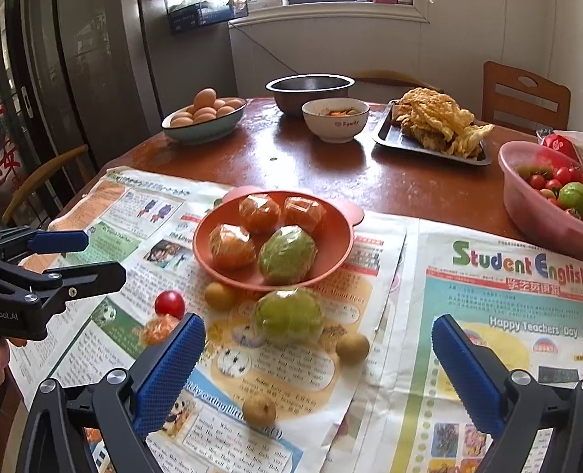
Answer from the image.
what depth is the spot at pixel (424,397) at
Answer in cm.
roughly 16.2 centimeters
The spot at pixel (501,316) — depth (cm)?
roughly 19.4 centimeters
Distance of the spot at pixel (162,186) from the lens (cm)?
roughly 40.7 centimeters
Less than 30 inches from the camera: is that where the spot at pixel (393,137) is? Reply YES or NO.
YES
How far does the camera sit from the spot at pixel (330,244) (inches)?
roughly 10.7 inches
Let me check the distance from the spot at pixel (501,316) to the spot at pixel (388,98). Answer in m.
roughly 1.196 meters
